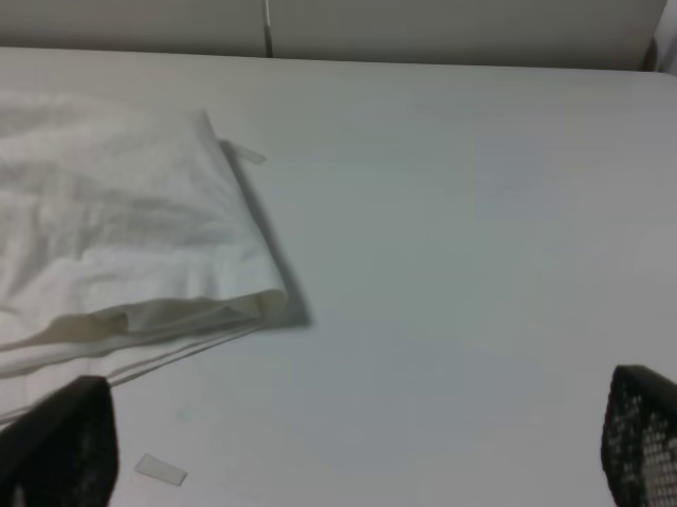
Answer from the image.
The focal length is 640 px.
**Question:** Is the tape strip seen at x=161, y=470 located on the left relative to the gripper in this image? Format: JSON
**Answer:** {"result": true}

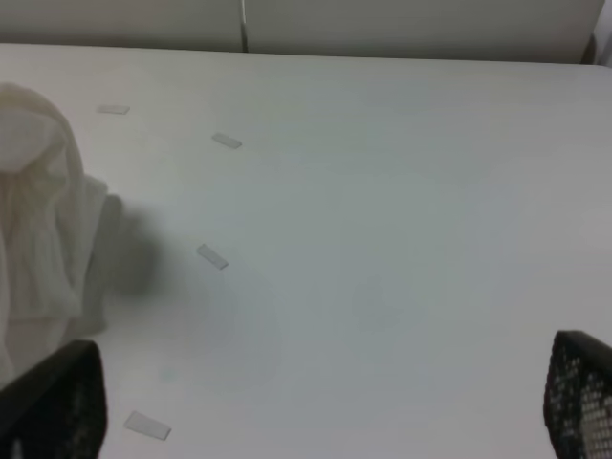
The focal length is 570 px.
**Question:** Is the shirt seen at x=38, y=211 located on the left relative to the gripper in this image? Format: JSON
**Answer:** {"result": true}

